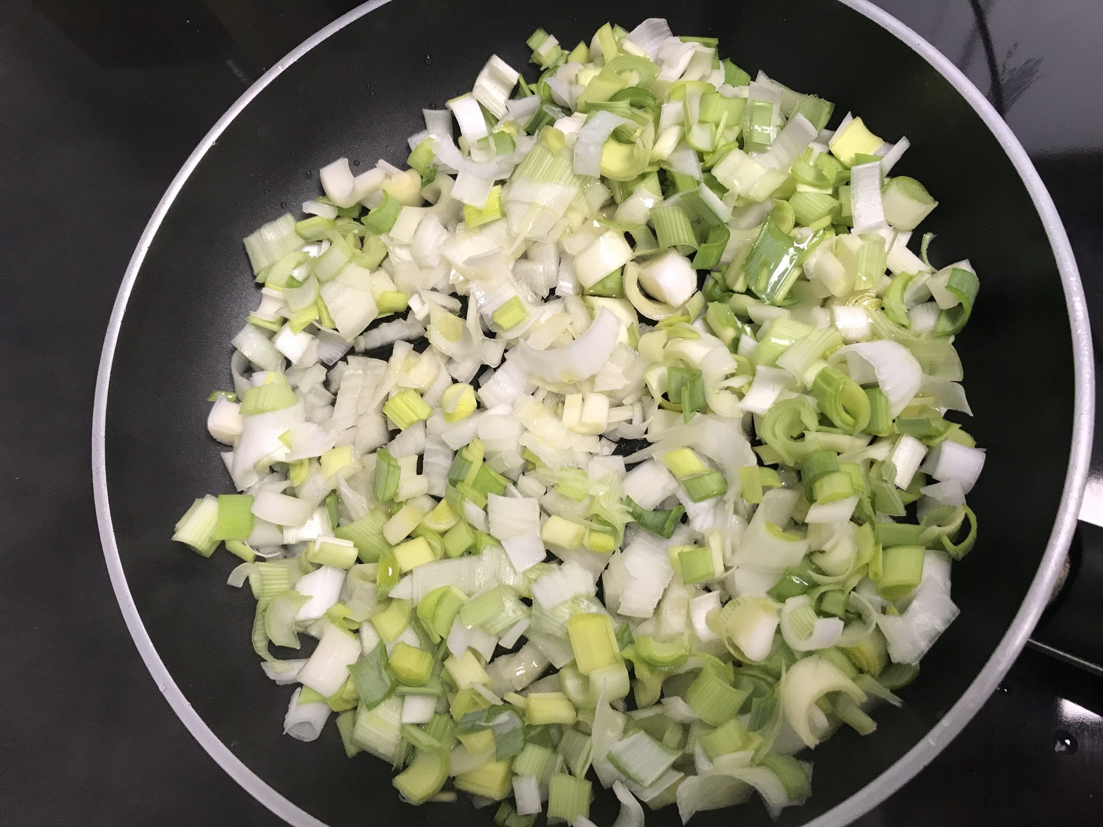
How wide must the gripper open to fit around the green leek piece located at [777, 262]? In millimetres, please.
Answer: 16 mm
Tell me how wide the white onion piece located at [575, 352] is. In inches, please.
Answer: 0.4 in
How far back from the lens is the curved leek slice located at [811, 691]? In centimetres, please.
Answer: 19.9 cm
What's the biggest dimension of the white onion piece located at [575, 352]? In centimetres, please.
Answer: 3.0 cm
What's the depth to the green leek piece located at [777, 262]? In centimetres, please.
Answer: 23.1 cm
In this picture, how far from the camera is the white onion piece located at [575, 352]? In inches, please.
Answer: 8.9 in
